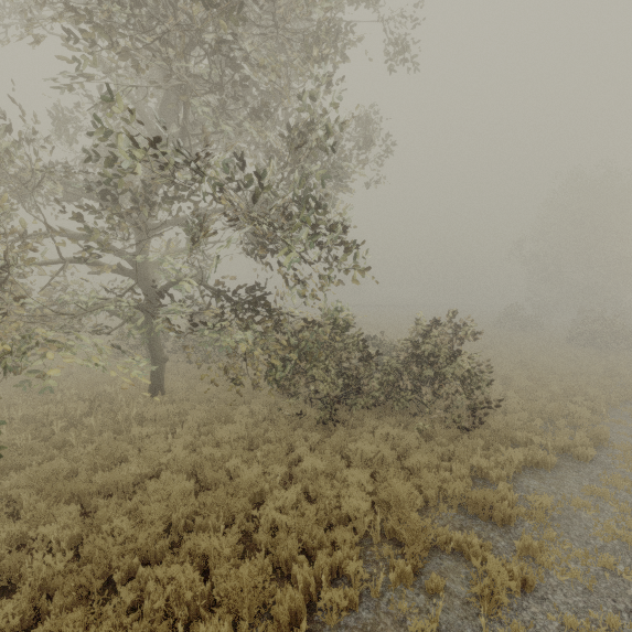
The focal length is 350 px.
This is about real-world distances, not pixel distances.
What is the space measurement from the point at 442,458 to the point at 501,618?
4.84 m

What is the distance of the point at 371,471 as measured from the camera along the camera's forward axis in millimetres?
8884

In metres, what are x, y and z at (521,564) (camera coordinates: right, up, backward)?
(3.37, -4.08, -5.71)

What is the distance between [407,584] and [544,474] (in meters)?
5.48

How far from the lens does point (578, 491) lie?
26.5 feet

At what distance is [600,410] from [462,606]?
12.1 meters

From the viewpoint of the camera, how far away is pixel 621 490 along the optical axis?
8190 millimetres

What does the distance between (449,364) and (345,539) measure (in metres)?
6.32

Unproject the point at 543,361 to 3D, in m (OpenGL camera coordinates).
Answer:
(13.41, -2.69, -20.44)

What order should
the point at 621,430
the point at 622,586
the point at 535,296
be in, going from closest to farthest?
the point at 622,586 < the point at 621,430 < the point at 535,296

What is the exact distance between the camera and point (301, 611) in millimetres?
4712

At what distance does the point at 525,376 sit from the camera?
1680 centimetres

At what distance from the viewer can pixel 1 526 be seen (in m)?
6.24

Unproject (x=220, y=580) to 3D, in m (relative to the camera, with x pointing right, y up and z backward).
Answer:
(-1.28, -3.55, -4.77)

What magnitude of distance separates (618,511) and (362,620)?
20.9ft

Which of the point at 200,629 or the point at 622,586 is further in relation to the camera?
the point at 622,586

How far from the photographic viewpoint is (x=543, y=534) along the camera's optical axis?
660 cm

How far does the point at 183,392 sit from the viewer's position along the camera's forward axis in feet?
41.9

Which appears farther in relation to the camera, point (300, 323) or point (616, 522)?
point (300, 323)

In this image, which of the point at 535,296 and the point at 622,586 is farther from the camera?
the point at 535,296

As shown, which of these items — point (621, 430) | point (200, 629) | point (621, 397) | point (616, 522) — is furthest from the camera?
point (621, 397)
